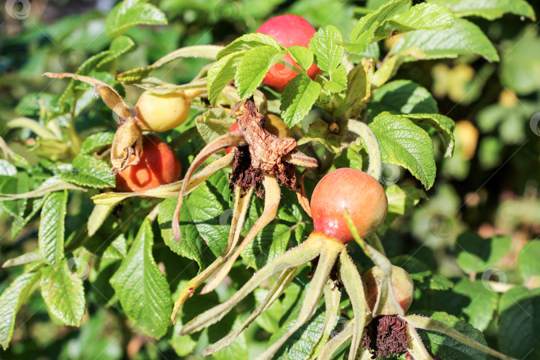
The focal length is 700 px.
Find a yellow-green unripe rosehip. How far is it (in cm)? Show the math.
Location: (163, 109)
Edges: (137, 119), (201, 92)
Size in pixels = sqrt((201 - 137)^2 + (119 - 92)^2) = 69 px
Real size: about 2.0 cm
Distance = focal length * real size / size in pixels = 700 * 2.0 / 69 = 20.3 cm
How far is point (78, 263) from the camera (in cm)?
24.0
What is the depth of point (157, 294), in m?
0.220
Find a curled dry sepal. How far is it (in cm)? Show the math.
Location: (245, 179)
Edges: (173, 321), (269, 133)
Size in pixels = sqrt((269 - 173)^2 + (321 - 133)^2) = 211 px
Real size: about 5.5 cm
Distance = focal length * real size / size in pixels = 700 * 5.5 / 211 = 18.2 cm
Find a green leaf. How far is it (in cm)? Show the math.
Location: (144, 286)
Edges: (143, 222), (152, 337)
Size in pixels = sqrt((152 - 143)^2 + (337 - 222)^2) = 115 px
Real size: about 3.7 cm
Distance = focal length * real size / size in pixels = 700 * 3.7 / 115 = 22.5 cm
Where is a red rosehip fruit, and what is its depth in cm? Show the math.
Location: (287, 39)
Edges: (282, 91), (291, 15)
Size in pixels = sqrt((291 - 282)^2 + (91 - 15)^2) = 77 px
Real size: about 2.3 cm
Distance = focal length * real size / size in pixels = 700 * 2.3 / 77 = 20.9 cm
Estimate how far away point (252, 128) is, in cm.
18.2
